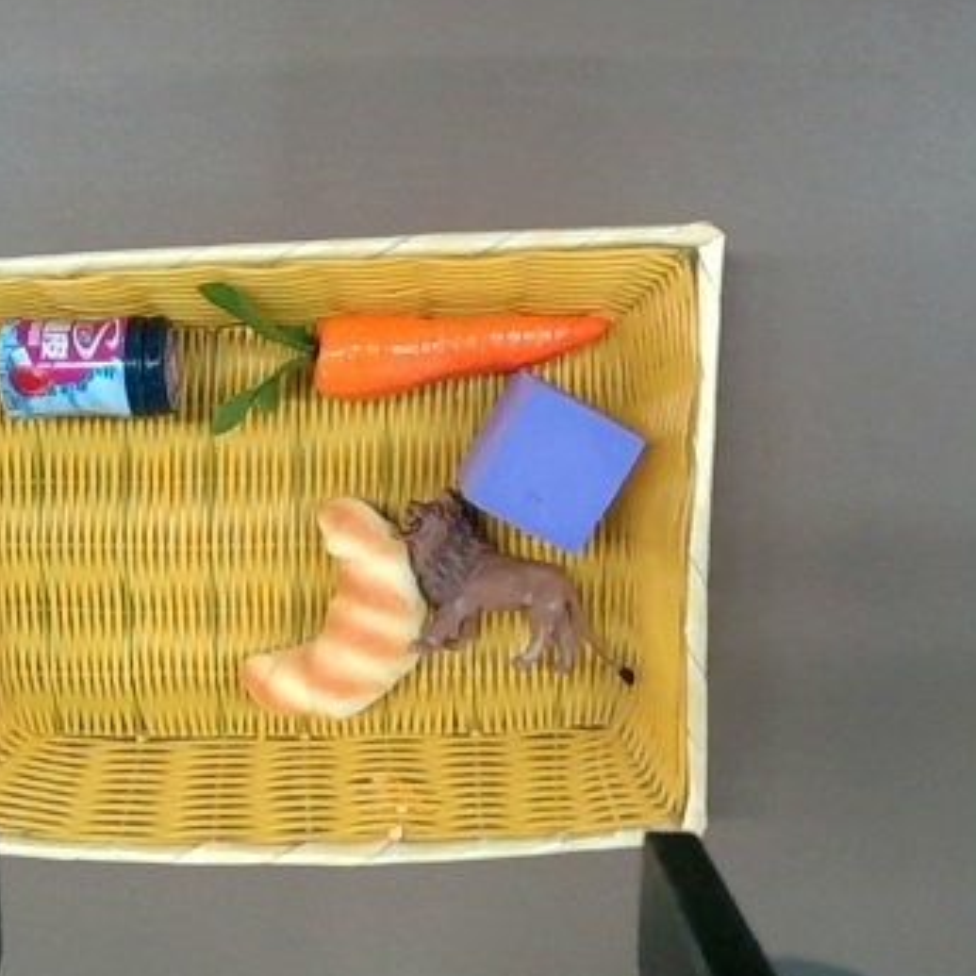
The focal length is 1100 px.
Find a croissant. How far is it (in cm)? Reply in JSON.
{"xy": [329, 677], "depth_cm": 54.0}
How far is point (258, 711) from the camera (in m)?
0.576
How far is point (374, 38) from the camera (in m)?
0.523
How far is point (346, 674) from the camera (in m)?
0.538
